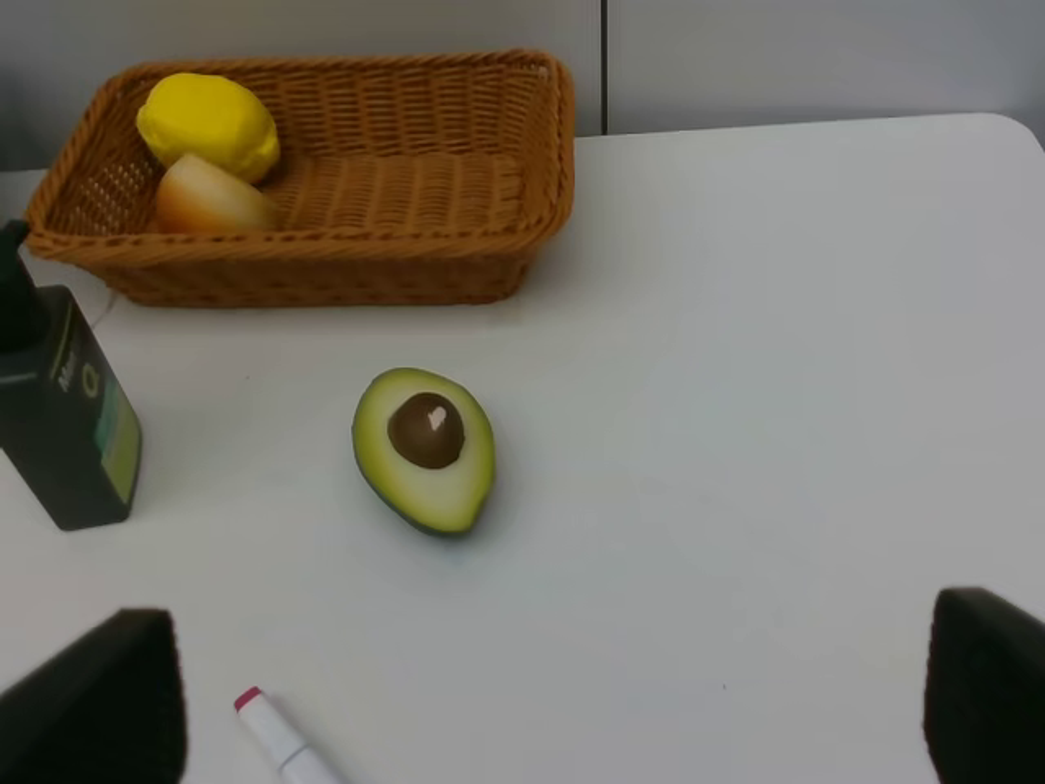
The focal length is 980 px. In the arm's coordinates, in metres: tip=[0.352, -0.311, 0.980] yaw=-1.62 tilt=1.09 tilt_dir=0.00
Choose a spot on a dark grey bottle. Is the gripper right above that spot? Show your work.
Dark grey bottle: pixel (66, 417)
Going straight down, the gripper lands: below the picture
Gap right in the picture: about -0.213 m
Gap up in the picture: about 0.210 m
Picture right, in the arm's axes = (cos(yaw), sin(yaw)) = (cos(-1.62), sin(-1.62)) = (-0.049, -0.999)
Picture up, in the arm's axes = (-sin(yaw), cos(yaw)) = (0.999, -0.049)
Move = gap right * picture right + gap up * picture up = -0.213 * (-0.049, -0.999) + 0.210 * (0.999, -0.049) = (0.220, 0.202) m
Goal = tip + move = (0.352, -0.311) + (0.220, 0.202) = (0.572, -0.109) m
Length of the move = sqrt(0.220^2 + 0.202^2) = 0.299 m
Lined up (within 0.02 m)? 0.299 >= 0.02, so no
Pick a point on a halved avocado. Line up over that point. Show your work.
Halved avocado: pixel (426, 449)
Going straight down, the gripper lands: below the picture
Gap right in the picture: about -0.067 m
Gap up in the picture: about 0.212 m
Picture right, in the arm's axes = (cos(yaw), sin(yaw)) = (cos(-1.62), sin(-1.62)) = (-0.049, -0.999)
Picture up, in the arm's axes = (-sin(yaw), cos(yaw)) = (0.999, -0.049)
Move = gap right * picture right + gap up * picture up = -0.067 * (-0.049, -0.999) + 0.212 * (0.999, -0.049) = (0.215, 0.057) m
Goal = tip + move = (0.352, -0.311) + (0.215, 0.057) = (0.567, -0.254) m
Length of the move = sqrt(0.215^2 + 0.057^2) = 0.222 m
Lined up before moving (within 0.02 m)? 0.222 >= 0.02, so no
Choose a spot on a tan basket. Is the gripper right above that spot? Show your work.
Tan basket: pixel (329, 270)
Going straight down, the gripper lands: below the picture
Gap right in the picture: about -0.128 m
Gap up in the picture: about 0.343 m
Picture right, in the arm's axes = (cos(yaw), sin(yaw)) = (cos(-1.62), sin(-1.62)) = (-0.049, -0.999)
Picture up, in the arm's axes = (-sin(yaw), cos(yaw)) = (0.999, -0.049)
Move = gap right * picture right + gap up * picture up = -0.128 * (-0.049, -0.999) + 0.343 * (0.999, -0.049) = (0.349, 0.111) m
Goal = tip + move = (0.352, -0.311) + (0.349, 0.111) = (0.701, -0.200) m
Length of the move = sqrt(0.349^2 + 0.111^2) = 0.366 m
Lined up (within 0.02 m)? 0.366 >= 0.02, so no
